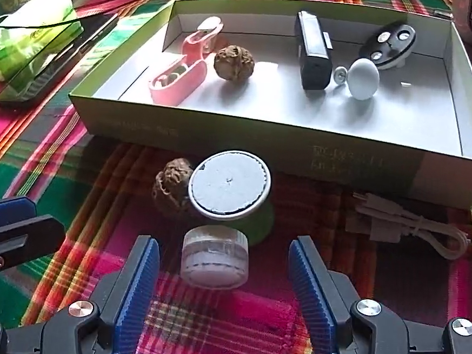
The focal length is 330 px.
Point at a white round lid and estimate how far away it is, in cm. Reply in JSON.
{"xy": [230, 184], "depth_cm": 13.4}
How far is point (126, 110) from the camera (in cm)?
18.1
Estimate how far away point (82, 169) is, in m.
0.201
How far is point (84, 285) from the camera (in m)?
0.147
